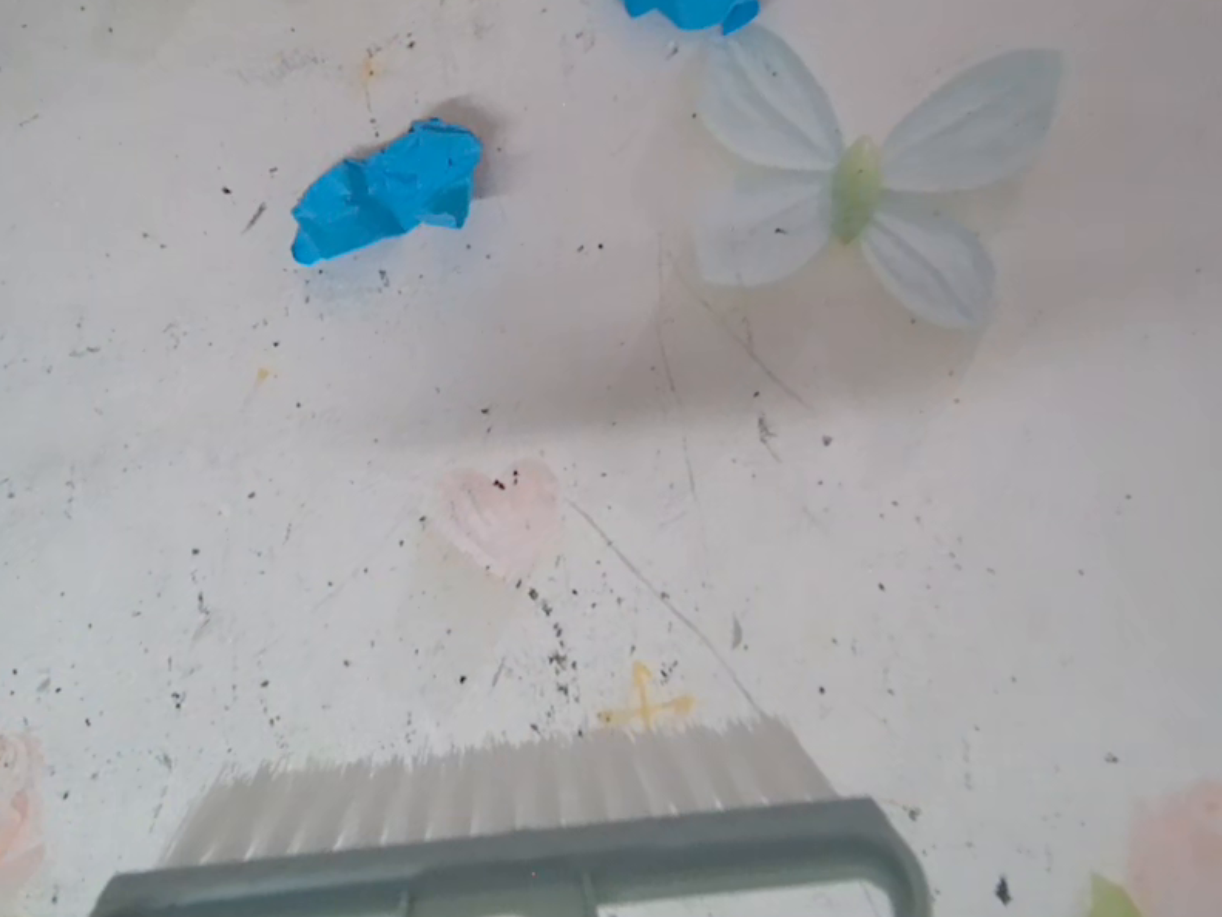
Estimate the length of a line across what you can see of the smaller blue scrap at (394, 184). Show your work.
True size ≈ 5.9 cm
Opposite edges: (294, 211), (477, 163)
Size in the image = √((477 − 294)² + (211 − 163)²) = 189 px
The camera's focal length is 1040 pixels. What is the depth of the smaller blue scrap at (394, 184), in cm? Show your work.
Distance = focal length × true size ÷ size in the image = 1040 × 5.9 ÷ 189 = 32.5 cm
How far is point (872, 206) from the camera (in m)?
0.306
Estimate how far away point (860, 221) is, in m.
0.305
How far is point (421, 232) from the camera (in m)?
0.328
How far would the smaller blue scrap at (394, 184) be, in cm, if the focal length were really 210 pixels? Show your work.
Distance = focal length × true size ÷ size in the image = 210 × 5.9 ÷ 189 = 6.6 cm
